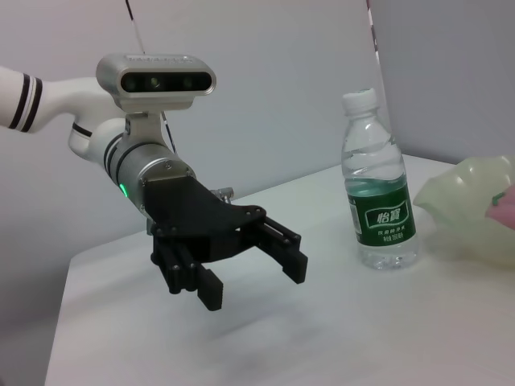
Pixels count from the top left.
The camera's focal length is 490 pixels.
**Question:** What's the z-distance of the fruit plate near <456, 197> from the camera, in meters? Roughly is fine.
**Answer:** 0.54 meters

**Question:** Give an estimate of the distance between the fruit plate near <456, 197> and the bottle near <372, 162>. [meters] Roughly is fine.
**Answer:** 0.14 meters

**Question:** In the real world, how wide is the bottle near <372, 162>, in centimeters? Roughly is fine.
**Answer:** 6 centimeters

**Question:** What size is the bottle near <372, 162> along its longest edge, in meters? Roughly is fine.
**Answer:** 0.18 meters

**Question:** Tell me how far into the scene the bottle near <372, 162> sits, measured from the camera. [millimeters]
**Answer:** 456 millimeters

